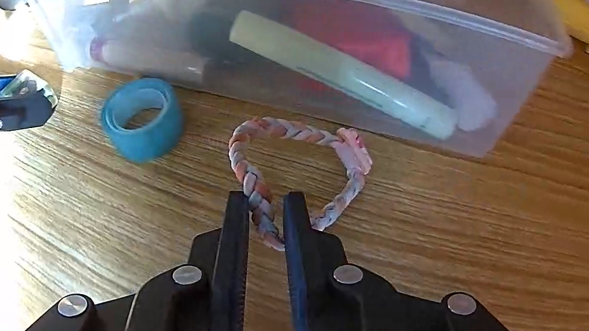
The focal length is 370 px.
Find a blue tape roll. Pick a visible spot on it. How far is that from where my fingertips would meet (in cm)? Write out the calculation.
Where the fingertips would meet: at (263, 216), depth ≈ 12.9 cm
Blue tape roll: at (149, 141), depth ≈ 16.1 cm
Forward = object depth − fingertip depth = 16.1 − 12.9 = 3.2 cm
Right of the fingertips ≈ -5.1 cm
Down from the fingertips ≈ -2.4 cm
Total distance = √(forward² + right² + down²) = √(3.2² + (-5.1)² + (-2.4)²) = 6.5 cm
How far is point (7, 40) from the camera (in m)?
0.259
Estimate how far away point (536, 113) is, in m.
0.162
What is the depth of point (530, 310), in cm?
10.1
